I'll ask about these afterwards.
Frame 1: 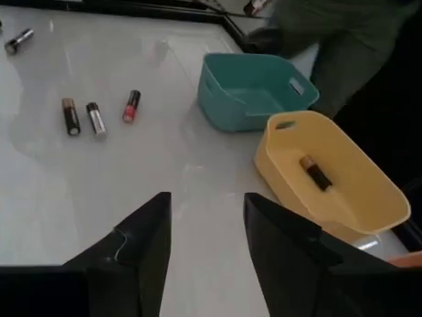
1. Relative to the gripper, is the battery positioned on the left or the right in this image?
left
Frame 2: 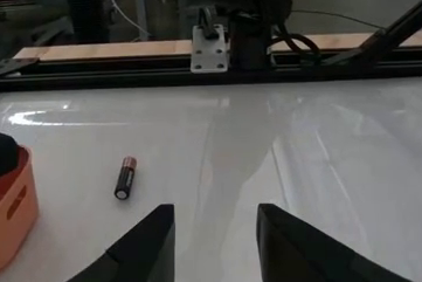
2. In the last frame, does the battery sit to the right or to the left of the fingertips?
left
